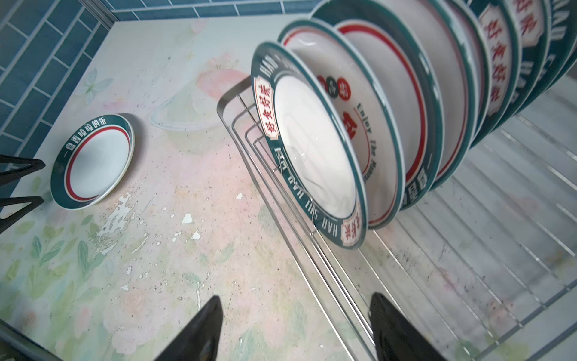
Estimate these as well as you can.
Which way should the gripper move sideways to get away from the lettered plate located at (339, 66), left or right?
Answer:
left
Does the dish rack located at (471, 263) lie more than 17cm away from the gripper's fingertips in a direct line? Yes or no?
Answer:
Yes.
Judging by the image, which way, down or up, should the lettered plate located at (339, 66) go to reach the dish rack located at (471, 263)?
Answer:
down
